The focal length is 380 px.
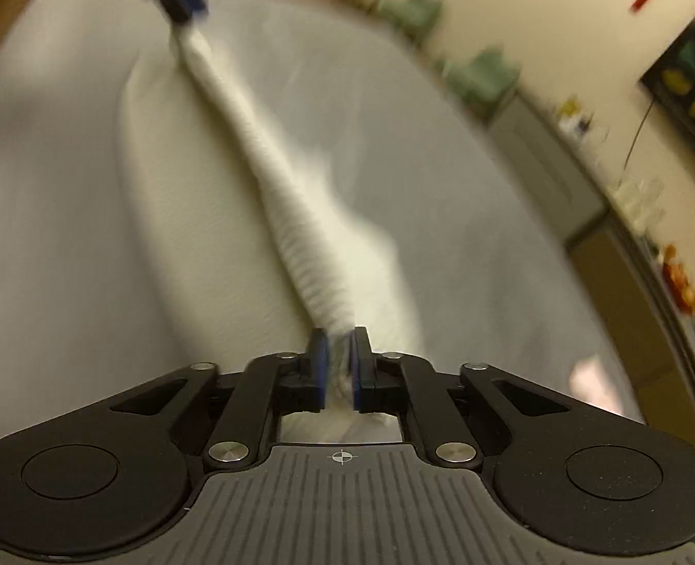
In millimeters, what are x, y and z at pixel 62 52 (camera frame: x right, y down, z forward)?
(-353, -277, 315)

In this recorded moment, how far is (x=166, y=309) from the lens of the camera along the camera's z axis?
25.2cm

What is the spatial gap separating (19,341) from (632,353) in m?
1.513

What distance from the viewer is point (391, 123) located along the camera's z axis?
537mm

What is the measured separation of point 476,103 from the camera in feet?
5.503

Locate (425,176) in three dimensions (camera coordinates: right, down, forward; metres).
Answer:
(0.105, -0.142, 0.502)

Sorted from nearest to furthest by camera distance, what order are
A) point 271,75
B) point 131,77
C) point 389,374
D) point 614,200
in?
point 389,374 → point 131,77 → point 271,75 → point 614,200

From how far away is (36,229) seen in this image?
0.225 metres

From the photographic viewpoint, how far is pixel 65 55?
1.036ft

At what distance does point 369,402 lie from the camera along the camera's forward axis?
3.65 inches

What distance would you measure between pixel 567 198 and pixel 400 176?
44.13 inches

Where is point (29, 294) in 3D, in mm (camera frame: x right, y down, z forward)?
(-220, 12, 202)

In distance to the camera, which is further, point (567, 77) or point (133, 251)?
point (567, 77)

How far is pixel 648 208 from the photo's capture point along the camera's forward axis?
110.3cm

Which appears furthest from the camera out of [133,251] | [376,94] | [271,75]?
[376,94]

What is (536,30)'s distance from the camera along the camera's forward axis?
1.466m

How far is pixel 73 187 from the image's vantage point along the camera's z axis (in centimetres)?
25.6

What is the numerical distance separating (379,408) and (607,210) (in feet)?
4.665

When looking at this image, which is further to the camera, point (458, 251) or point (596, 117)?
point (596, 117)

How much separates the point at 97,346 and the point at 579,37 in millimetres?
2031

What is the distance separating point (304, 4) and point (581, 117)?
50.85 inches

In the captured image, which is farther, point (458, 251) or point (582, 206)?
point (582, 206)

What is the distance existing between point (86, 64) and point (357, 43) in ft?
1.712
